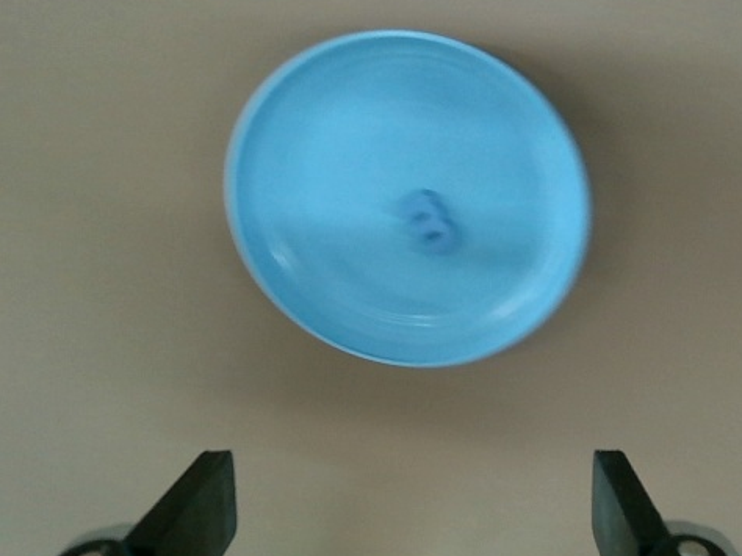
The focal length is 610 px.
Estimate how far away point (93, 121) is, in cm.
35.1
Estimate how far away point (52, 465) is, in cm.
47.3
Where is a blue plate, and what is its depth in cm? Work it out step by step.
Location: (409, 188)
Endpoints: (226, 198), (589, 198)
Apparent size = 589 - 226 = 363 px
Physical size ≈ 19.7 cm
Distance = focal length × physical size / apparent size = 610 × 19.7 / 363 = 33.1 cm
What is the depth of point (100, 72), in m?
0.339
